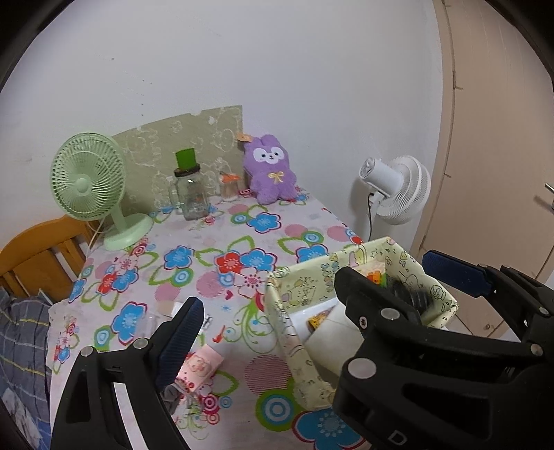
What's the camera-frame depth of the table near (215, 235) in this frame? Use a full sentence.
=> Looking through the camera, the table near (215, 235) is about 0.477 m away.
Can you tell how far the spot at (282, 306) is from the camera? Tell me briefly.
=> The depth of the spot at (282, 306) is 0.201 m.
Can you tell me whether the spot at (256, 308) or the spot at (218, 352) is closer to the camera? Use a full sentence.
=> Of the spot at (256, 308) and the spot at (218, 352), nearest the camera position is the spot at (218, 352).
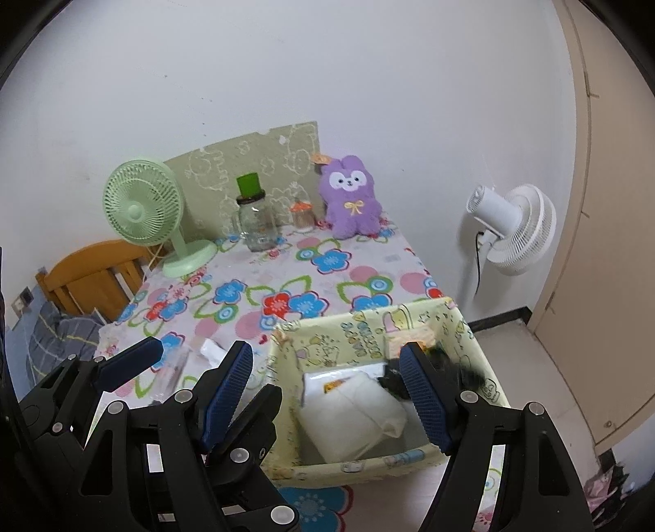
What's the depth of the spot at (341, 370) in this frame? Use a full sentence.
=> Looking through the camera, the spot at (341, 370) is about 0.289 m away.
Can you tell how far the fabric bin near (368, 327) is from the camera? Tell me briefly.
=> The depth of the fabric bin near (368, 327) is 0.257 m.
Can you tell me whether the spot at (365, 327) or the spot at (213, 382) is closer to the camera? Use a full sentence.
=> Of the spot at (365, 327) and the spot at (213, 382), nearest the camera position is the spot at (213, 382).
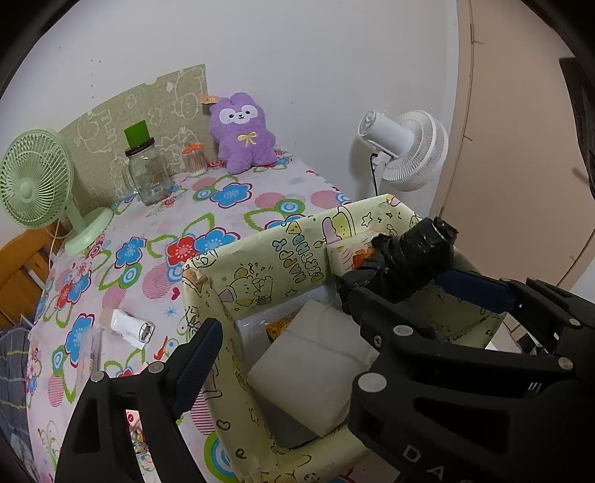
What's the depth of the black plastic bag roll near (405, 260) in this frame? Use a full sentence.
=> Looking through the camera, the black plastic bag roll near (405, 260) is about 0.144 m away.
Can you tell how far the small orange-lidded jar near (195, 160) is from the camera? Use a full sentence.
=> The depth of the small orange-lidded jar near (195, 160) is 0.465 m.
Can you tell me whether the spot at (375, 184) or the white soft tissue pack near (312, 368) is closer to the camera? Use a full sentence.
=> Of the spot at (375, 184) and the white soft tissue pack near (312, 368), nearest the camera position is the white soft tissue pack near (312, 368).
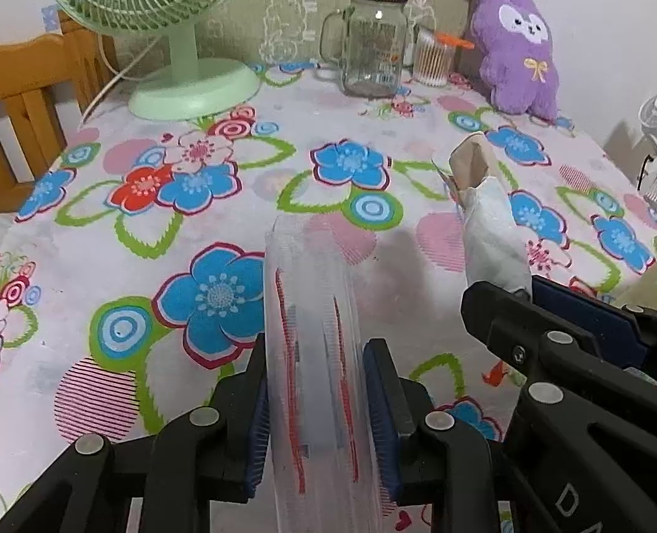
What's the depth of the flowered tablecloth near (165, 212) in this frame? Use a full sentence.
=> Looking through the camera, the flowered tablecloth near (165, 212) is about 0.281 m away.
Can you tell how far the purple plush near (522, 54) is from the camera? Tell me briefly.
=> The depth of the purple plush near (522, 54) is 0.415 m.
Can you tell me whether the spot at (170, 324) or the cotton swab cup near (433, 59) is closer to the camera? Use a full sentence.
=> Of the spot at (170, 324) and the cotton swab cup near (433, 59), nearest the camera position is the spot at (170, 324).
